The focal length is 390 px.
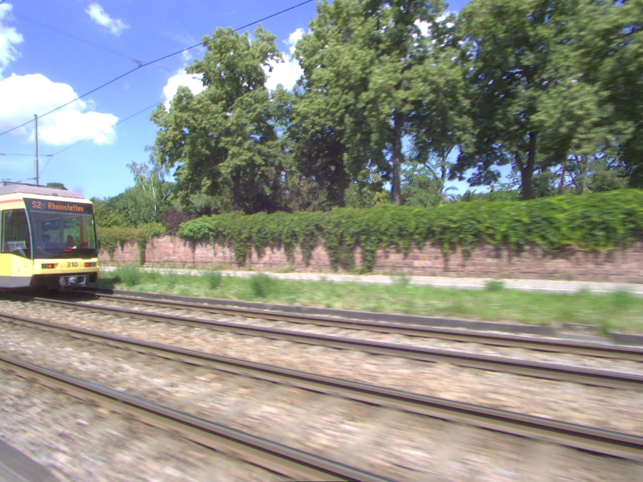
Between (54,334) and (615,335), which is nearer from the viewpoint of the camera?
(615,335)

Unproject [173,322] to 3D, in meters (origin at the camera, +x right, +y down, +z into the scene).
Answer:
(-3.01, 1.60, 7.99)

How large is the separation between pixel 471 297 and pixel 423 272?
6576 mm

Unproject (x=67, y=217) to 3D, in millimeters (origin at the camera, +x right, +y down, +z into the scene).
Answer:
(-9495, -853, 14753)

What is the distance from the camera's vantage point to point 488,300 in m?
7.91

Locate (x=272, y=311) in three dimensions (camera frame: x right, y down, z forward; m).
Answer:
(-1.18, 1.64, 9.45)

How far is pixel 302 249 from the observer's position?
18791 mm

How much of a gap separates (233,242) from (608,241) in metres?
16.2

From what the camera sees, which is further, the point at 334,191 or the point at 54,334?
the point at 334,191

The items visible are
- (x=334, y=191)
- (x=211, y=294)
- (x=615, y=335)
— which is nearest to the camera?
(x=615, y=335)

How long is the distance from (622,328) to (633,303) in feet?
6.67

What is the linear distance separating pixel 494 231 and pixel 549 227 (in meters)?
1.70

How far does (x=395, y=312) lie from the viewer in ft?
26.4

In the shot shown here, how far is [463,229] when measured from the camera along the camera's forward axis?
14.7 metres

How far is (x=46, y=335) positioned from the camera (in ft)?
23.9

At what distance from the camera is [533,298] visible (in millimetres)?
8582

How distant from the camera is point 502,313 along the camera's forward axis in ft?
24.3

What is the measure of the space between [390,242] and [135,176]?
1691 inches

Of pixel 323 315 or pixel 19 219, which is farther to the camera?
pixel 19 219

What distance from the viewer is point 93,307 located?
9.86 m

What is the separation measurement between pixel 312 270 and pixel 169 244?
34.5 ft

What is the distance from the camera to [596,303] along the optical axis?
26.5 feet

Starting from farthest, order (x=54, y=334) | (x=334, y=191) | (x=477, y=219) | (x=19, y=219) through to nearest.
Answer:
(x=334, y=191) > (x=19, y=219) > (x=477, y=219) > (x=54, y=334)
